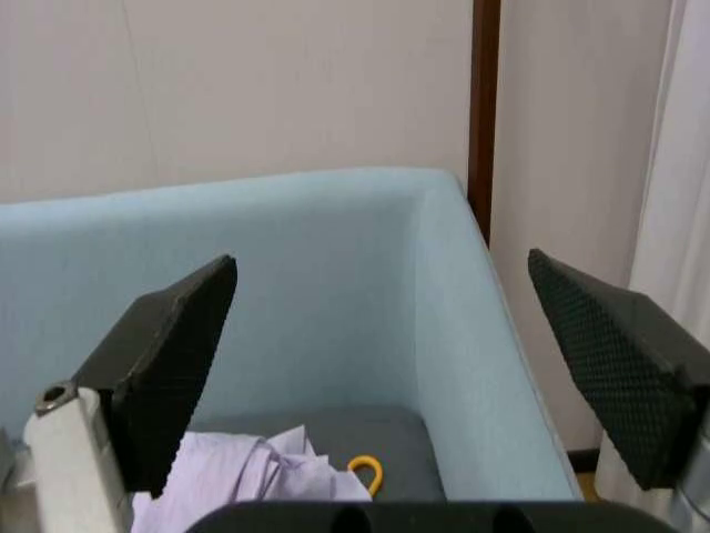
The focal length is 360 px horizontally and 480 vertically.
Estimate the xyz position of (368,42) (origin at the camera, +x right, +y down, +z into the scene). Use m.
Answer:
(0.037, -0.361, 0.772)

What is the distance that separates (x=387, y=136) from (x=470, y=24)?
24.4cm

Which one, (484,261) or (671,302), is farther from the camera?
(671,302)

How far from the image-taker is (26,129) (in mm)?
806

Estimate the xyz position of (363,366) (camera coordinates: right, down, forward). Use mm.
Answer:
(25, 161, 790)

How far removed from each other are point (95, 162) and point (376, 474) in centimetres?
79.9

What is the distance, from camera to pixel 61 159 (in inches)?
32.35

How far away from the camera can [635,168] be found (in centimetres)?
84.1

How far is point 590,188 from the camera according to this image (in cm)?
85.2

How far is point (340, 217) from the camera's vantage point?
2.387 feet

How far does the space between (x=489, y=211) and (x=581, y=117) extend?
0.976 feet

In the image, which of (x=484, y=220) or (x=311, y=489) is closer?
(x=311, y=489)

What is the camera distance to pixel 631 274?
83.2cm

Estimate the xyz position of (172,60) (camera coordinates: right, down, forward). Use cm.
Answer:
(-38.6, -33.5, 77.4)

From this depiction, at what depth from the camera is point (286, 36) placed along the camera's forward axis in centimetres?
76.6

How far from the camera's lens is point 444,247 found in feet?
2.076

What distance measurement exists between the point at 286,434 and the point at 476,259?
0.391 meters

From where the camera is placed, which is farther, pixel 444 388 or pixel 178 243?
pixel 178 243

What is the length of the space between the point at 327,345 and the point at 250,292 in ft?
0.605

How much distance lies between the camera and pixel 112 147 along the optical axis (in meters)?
0.816

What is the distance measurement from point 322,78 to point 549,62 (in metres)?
0.495
